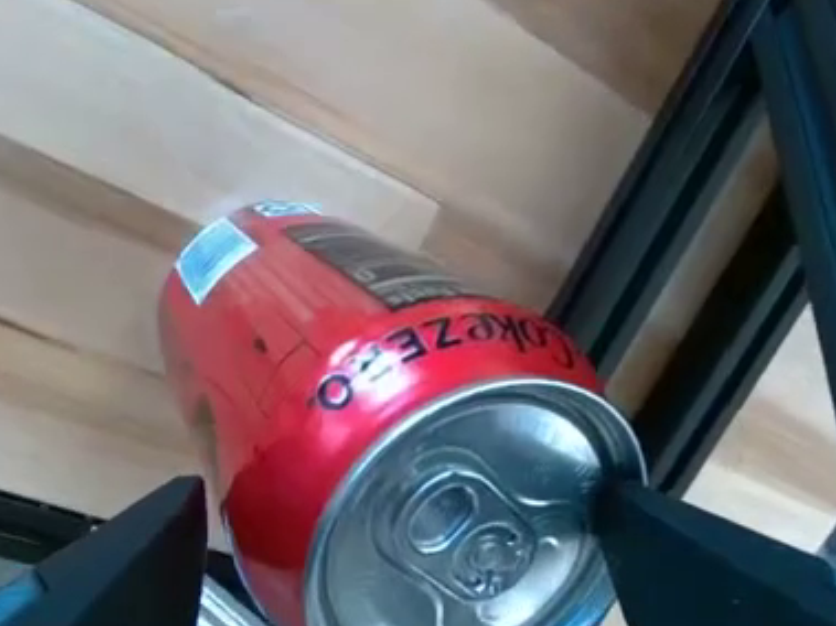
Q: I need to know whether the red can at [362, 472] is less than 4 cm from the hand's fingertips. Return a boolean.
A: True
